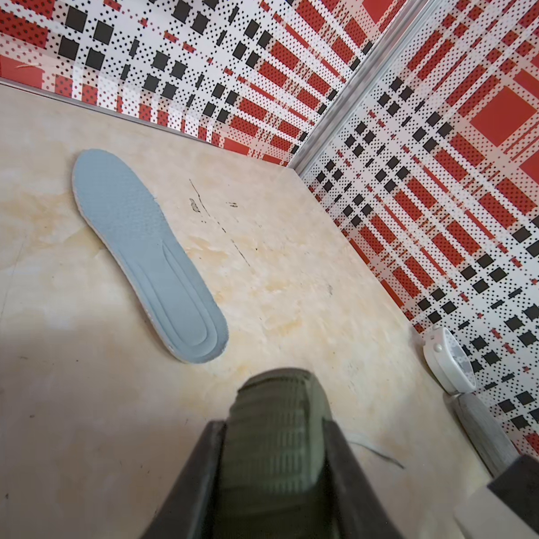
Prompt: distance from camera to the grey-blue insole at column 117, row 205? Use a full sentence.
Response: In this image, the depth of the grey-blue insole at column 117, row 205 is roughly 11.5 in.

